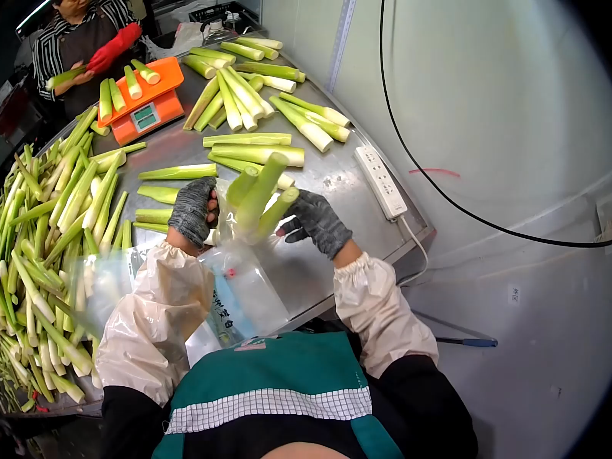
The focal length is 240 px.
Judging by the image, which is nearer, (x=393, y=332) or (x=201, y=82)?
(x=393, y=332)

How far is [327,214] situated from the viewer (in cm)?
33.2

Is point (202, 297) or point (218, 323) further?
point (218, 323)

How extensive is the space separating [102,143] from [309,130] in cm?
75.5

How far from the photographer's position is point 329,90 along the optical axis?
0.724 meters

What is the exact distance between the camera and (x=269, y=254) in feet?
1.731

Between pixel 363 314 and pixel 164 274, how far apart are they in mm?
275

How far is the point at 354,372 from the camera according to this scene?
23.5cm

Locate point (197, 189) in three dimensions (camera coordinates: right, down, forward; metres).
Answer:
(-0.153, -0.057, 0.305)

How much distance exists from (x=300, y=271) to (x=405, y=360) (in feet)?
1.027

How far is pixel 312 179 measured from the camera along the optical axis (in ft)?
1.962

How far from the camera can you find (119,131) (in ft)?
1.650

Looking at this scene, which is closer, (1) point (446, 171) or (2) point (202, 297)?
(2) point (202, 297)

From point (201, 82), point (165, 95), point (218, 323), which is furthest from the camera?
point (201, 82)

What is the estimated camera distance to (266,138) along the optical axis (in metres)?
0.569

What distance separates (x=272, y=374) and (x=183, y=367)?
173 millimetres

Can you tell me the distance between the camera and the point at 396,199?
0.574 m

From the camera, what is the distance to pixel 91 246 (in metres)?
0.411

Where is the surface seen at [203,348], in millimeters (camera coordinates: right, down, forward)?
(-220, 263, 433)

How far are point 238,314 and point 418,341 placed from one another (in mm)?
362

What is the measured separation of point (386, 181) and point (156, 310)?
57.4cm

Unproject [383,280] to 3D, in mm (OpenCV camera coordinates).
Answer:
(110, 72, 314)

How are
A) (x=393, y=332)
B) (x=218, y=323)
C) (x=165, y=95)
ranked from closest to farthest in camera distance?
(x=393, y=332), (x=218, y=323), (x=165, y=95)
